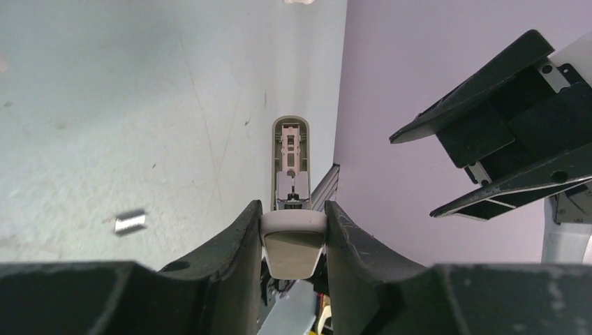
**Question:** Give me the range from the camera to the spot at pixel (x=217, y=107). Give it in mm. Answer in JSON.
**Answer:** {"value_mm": 300}

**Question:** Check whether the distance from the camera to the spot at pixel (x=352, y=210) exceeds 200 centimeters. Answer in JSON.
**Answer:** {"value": false}

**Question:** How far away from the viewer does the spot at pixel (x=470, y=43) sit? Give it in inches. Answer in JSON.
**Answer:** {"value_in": 22.5}

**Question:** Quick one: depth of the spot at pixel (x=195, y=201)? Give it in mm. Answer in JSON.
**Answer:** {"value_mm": 304}

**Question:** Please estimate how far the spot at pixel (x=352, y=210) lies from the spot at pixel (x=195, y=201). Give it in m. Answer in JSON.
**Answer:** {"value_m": 0.651}

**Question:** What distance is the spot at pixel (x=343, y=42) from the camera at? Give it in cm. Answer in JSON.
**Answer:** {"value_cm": 66.8}

